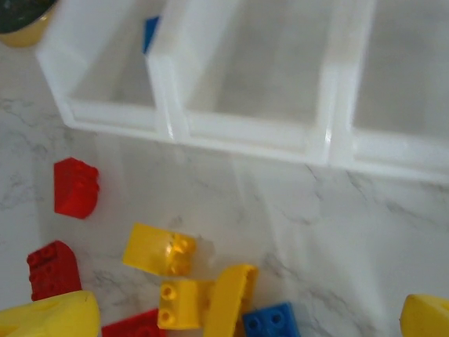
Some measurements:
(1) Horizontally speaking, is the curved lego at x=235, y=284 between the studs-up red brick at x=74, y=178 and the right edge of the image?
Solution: yes
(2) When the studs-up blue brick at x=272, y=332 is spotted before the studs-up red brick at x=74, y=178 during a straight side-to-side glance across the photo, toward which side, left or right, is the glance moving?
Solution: left
